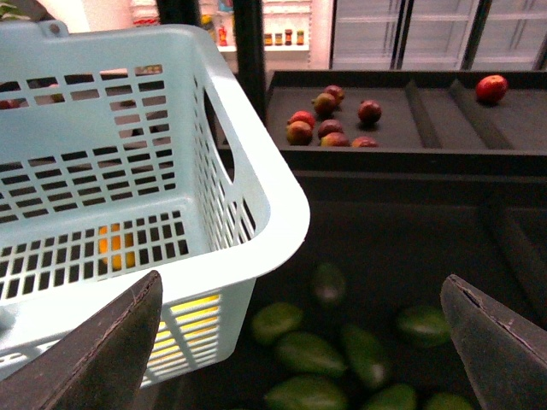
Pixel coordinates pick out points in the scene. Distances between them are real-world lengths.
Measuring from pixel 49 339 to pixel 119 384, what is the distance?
53 millimetres

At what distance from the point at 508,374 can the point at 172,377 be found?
1.079ft

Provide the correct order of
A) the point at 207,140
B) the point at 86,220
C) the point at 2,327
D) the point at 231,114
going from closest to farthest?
1. the point at 2,327
2. the point at 231,114
3. the point at 207,140
4. the point at 86,220

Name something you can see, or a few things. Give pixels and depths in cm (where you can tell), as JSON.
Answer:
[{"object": "red apple", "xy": [490, 86]}, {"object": "basket", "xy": [255, 206], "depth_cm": 18.2}]

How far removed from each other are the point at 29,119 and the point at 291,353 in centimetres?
39.1

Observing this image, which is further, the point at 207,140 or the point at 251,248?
the point at 207,140

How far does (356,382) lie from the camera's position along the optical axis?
0.441 m

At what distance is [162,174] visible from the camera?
40.2 centimetres

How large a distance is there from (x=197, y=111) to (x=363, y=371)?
372 millimetres

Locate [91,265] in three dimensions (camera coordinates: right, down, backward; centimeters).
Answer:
(-19.5, 6.0, -36.3)

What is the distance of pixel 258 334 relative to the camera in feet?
1.477

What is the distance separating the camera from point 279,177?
173mm

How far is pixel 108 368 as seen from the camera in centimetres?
7.3

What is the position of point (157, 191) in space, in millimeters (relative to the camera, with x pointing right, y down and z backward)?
(-140, -21, -409)

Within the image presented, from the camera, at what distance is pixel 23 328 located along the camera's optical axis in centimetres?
11.3

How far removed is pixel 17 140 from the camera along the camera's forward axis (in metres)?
0.320

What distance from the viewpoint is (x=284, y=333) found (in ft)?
1.525

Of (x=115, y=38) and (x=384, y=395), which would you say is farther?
(x=384, y=395)
